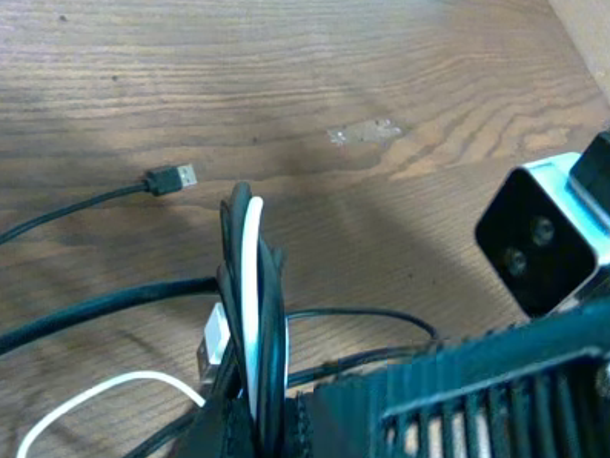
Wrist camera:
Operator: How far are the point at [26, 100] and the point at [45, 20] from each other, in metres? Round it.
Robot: 0.06 m.
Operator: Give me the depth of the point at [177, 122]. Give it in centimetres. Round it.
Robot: 32 cm.
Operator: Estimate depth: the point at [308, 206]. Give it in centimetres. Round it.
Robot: 35 cm.
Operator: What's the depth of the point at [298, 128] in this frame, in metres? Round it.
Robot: 0.38 m.
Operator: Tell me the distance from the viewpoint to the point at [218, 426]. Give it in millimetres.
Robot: 75 mm.
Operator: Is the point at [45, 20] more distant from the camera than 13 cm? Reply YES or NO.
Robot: YES.
